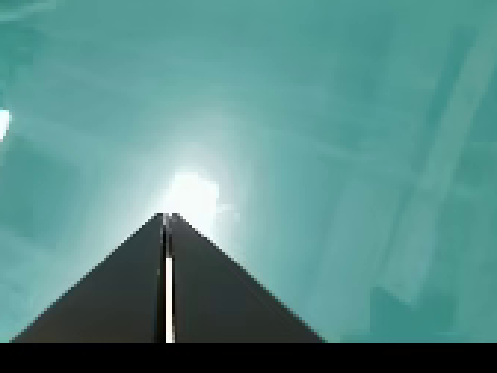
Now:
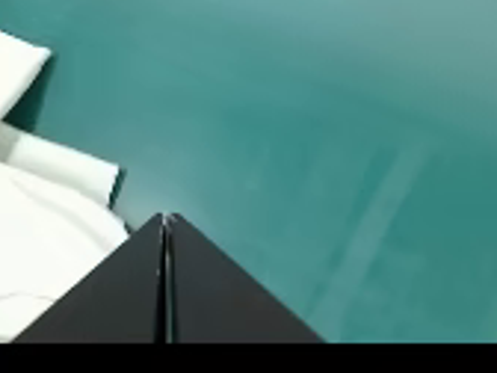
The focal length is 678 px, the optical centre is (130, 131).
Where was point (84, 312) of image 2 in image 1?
on the gripper
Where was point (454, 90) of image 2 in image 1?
out of view
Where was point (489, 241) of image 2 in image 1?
out of view
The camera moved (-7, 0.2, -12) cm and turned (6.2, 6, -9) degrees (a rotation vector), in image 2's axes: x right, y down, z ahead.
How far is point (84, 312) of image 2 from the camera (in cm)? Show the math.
Match in image 1: it moves with the camera, so can't triangulate
Depth by eye ≈ 11.2 cm
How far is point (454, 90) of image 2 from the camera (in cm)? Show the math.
Match in image 1: out of view, so can't triangulate
Depth by eye ≈ 57.1 cm
